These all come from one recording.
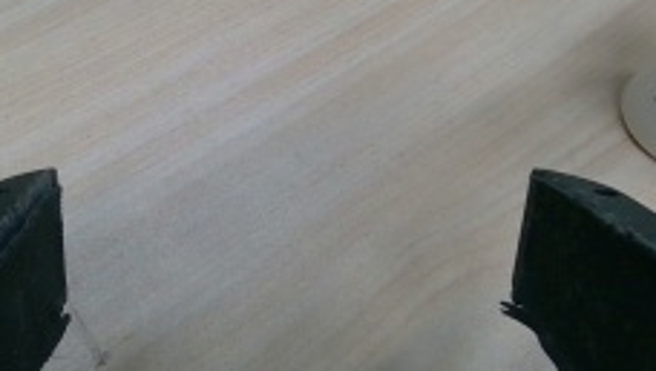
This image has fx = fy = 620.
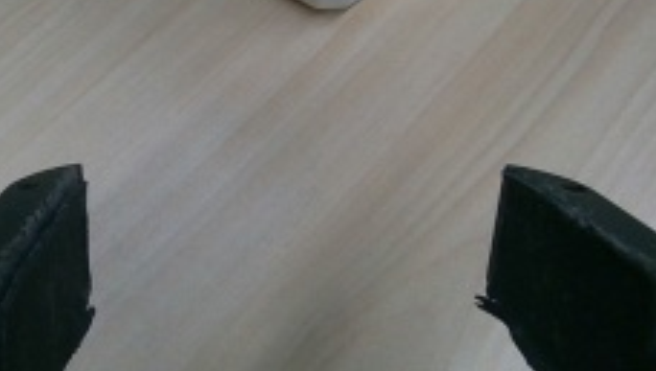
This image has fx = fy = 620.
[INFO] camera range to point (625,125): 21 centimetres
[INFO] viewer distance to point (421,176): 19 centimetres
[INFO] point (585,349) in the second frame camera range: 9 centimetres
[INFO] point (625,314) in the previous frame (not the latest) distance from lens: 8 centimetres
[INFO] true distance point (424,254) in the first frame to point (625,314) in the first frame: 6 centimetres
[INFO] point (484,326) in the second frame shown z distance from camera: 18 centimetres
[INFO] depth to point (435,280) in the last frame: 18 centimetres
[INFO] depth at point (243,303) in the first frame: 13 centimetres
